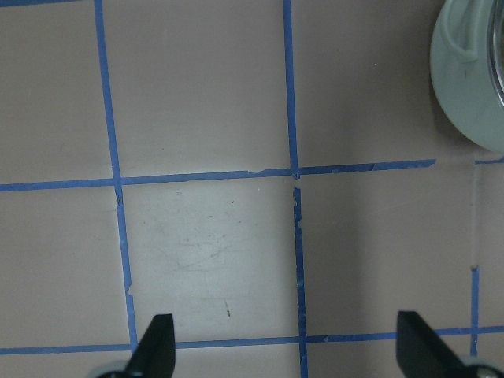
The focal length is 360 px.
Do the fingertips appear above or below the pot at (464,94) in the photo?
Below.
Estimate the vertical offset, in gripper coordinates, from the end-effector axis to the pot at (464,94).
Up: 5.4 inches.
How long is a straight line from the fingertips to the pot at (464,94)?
14.3 inches.
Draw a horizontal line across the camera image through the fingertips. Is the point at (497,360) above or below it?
Below.
